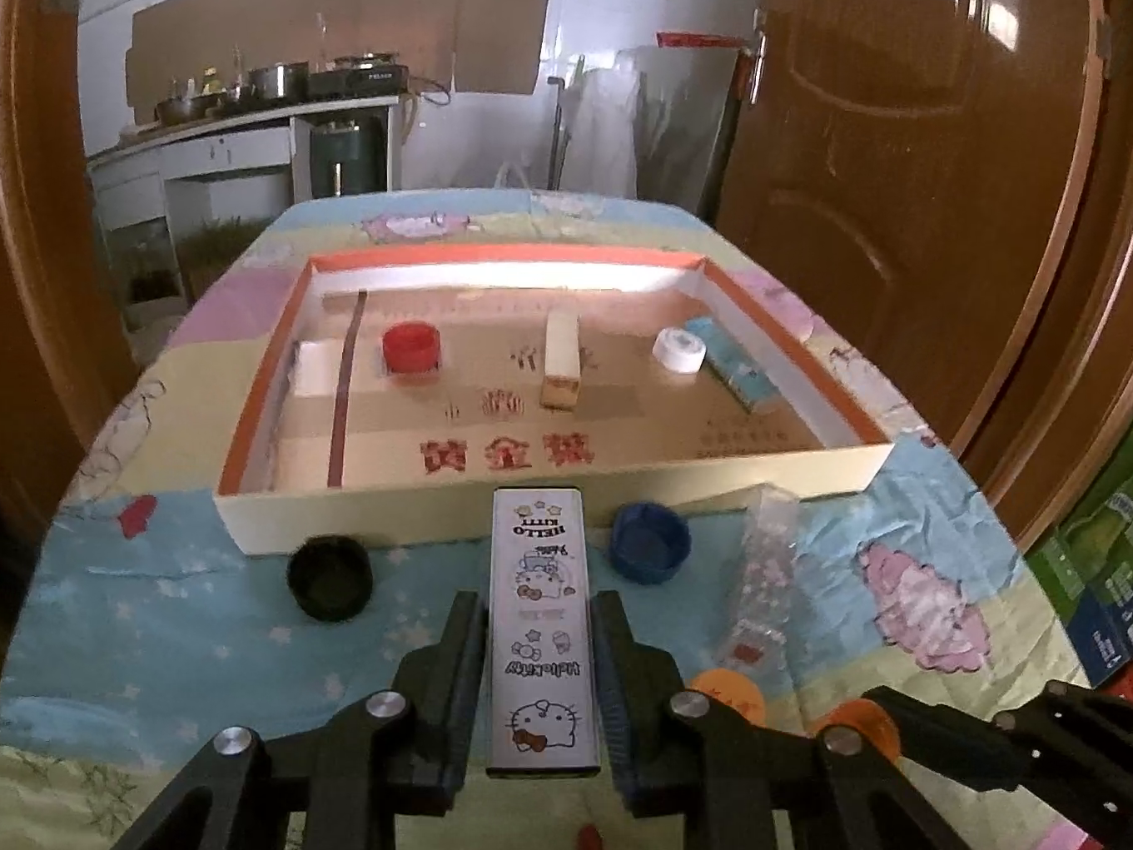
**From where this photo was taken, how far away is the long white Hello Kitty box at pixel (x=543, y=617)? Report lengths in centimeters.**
The depth is 11.8 centimeters.

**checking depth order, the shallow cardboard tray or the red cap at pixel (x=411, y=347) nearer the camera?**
Should be the shallow cardboard tray.

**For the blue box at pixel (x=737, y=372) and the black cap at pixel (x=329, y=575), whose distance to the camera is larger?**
The blue box is the more distant one.

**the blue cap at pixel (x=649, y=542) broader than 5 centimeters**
Nope.

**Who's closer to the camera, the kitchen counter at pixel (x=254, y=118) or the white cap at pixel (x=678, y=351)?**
Closer: the white cap

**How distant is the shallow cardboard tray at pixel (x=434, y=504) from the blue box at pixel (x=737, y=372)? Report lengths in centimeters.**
Roughly 19.4 centimeters in a straight line.

